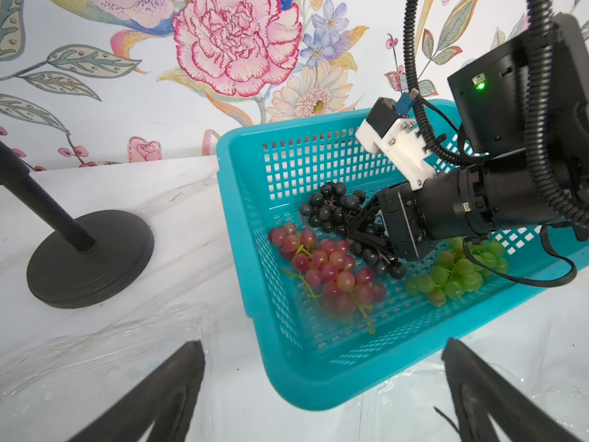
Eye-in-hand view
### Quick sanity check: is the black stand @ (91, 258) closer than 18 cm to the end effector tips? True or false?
False.

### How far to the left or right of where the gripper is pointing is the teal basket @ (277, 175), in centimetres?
Left: 6.0 cm.

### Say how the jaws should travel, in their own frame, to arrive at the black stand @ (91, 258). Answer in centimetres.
Left: 24.5 cm, then down: 6.7 cm, then forward: 15.0 cm.

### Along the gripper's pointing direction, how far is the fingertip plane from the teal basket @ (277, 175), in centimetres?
23.8 cm.

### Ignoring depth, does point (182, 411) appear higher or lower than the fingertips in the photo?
Lower.

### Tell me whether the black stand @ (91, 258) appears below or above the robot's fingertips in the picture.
Above.

